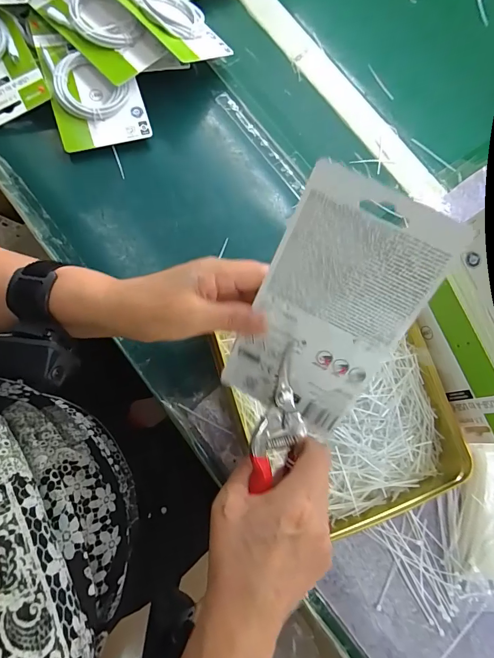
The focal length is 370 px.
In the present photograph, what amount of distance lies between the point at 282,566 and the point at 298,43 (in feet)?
1.98

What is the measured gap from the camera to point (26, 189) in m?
0.41

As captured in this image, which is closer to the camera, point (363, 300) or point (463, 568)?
point (363, 300)

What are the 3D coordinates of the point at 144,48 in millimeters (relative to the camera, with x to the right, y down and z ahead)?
(-118, -321, 419)

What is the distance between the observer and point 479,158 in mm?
509

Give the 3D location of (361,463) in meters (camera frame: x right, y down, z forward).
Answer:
(0.105, 0.124, 0.337)

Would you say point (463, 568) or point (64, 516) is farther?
point (463, 568)

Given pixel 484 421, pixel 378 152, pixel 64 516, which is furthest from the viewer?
pixel 378 152

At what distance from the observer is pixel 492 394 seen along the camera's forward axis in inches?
13.07

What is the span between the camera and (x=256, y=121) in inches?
18.44

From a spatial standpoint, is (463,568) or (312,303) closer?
(312,303)

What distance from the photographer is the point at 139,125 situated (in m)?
0.43

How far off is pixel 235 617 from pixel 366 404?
20.6cm

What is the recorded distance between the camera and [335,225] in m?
0.23

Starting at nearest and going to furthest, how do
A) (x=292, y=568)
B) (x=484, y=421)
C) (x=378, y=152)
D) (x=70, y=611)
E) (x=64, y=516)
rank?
1. (x=70, y=611)
2. (x=292, y=568)
3. (x=64, y=516)
4. (x=484, y=421)
5. (x=378, y=152)

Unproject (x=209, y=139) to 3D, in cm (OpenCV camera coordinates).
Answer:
(-4.7, -23.6, 45.5)

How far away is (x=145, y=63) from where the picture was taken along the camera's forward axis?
1.391 ft

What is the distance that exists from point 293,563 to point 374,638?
20.4cm

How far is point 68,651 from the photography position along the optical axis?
7.12 inches

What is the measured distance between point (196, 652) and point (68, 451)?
17.1cm

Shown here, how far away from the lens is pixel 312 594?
35.2 cm

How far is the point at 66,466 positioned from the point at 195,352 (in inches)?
6.27

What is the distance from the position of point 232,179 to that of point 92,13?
25.2cm
